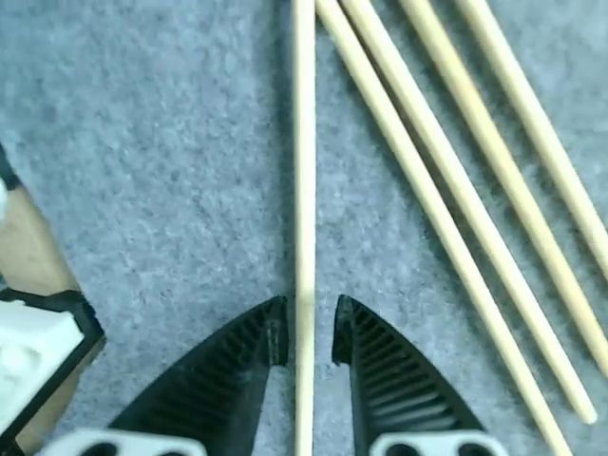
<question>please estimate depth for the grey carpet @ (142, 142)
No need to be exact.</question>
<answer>Its depth is about 12 centimetres.</answer>
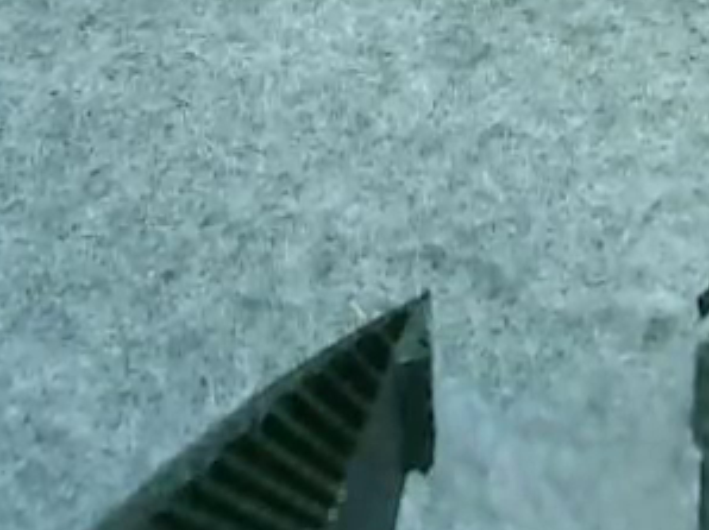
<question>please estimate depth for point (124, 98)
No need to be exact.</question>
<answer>Its depth is about 20 centimetres.</answer>
